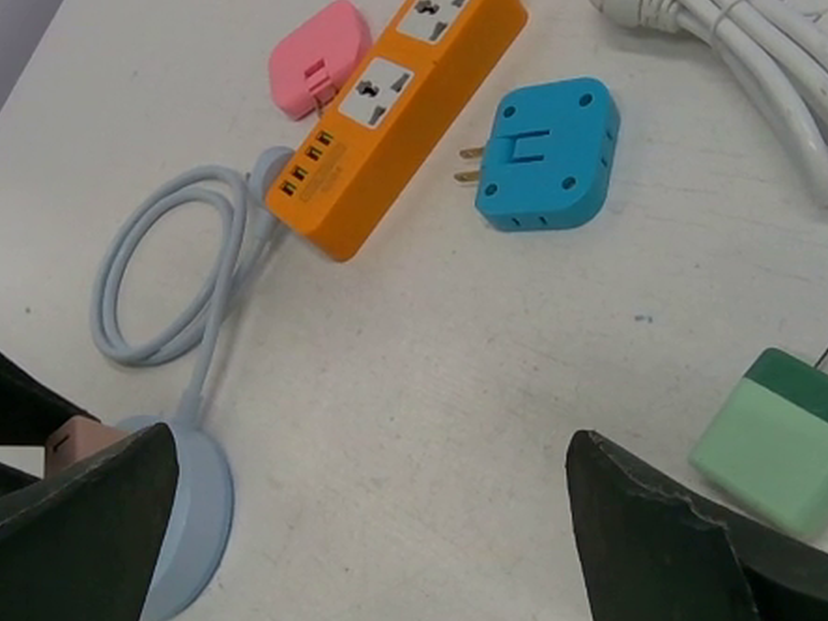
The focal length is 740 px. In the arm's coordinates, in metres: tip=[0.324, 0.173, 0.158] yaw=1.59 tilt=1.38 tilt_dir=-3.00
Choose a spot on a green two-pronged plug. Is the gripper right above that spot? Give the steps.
Green two-pronged plug: at (793, 444)
Spot straight below the gripper: (595, 566)
Offset right in the picture ≈ 0.071 m
Offset up in the picture ≈ 0.024 m
Picture right, in the arm's axes = (cos(yaw), sin(yaw)) = (cos(1.59), sin(1.59)) = (-0.019, 1.000)
Picture up, in the arm's axes = (-sin(yaw), cos(yaw)) = (-1.000, -0.019)
Move = offset right × picture right + offset up × picture up = 0.071 × (-0.019, 1.000) + 0.024 × (-1.000, -0.019) = (-0.025, 0.071) m
Goal = tip + move = (0.324, 0.173) + (-0.025, 0.071) = (0.299, 0.244) m
Length of the move = √((-0.025)² + 0.071²) = 0.075 m
Lined up (within 0.02 m)? 0.075 ≥ 0.02, so no
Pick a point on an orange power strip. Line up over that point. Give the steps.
Orange power strip: at (460, 19)
Spot straight below the gripper: (595, 566)
Offset right in the picture ≈ -0.023 m
Offset up in the picture ≈ 0.248 m
Picture right, in the arm's axes = (cos(yaw), sin(yaw)) = (cos(1.59), sin(1.59)) = (-0.019, 1.000)
Picture up, in the arm's axes = (-sin(yaw), cos(yaw)) = (-1.000, -0.019)
Move = offset right × picture right + offset up × picture up = -0.023 × (-0.019, 1.000) + 0.248 × (-1.000, -0.019) = (-0.248, -0.028) m
Goal = tip + move = (0.324, 0.173) + (-0.248, -0.028) = (0.076, 0.145) m
Length of the move = √((-0.248)² + (-0.028)²) = 0.250 m
Lined up already (within 0.02 m)? 0.250 ≥ 0.02, so no
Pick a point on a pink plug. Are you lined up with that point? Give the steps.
Pink plug: at (311, 64)
Spot straight below the gripper: (595, 566)
Offset right in the picture ≈ -0.126 m
Offset up in the picture ≈ 0.292 m
Picture right, in the arm's axes = (cos(yaw), sin(yaw)) = (cos(1.59), sin(1.59)) = (-0.019, 1.000)
Picture up, in the arm's axes = (-sin(yaw), cos(yaw)) = (-1.000, -0.019)
Move = offset right × picture right + offset up × picture up = -0.126 × (-0.019, 1.000) + 0.292 × (-1.000, -0.019) = (-0.290, -0.132) m
Goal = tip + move = (0.324, 0.173) + (-0.290, -0.132) = (0.034, 0.041) m
Length of the move = √((-0.290)² + (-0.132)²) = 0.319 m
Lined up (within 0.02 m)? 0.319 ≥ 0.02, so no
